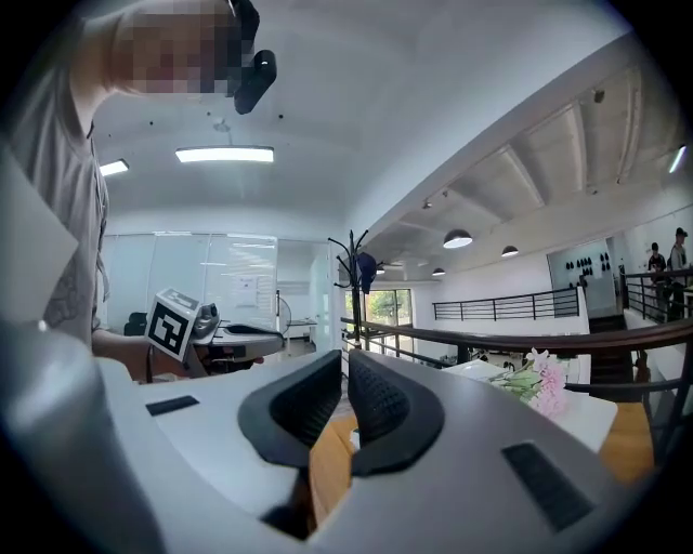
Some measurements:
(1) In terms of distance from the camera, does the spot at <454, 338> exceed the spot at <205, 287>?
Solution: no
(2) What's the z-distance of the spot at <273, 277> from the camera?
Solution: 2.44 meters
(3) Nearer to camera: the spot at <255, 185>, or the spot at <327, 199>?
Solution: the spot at <255, 185>
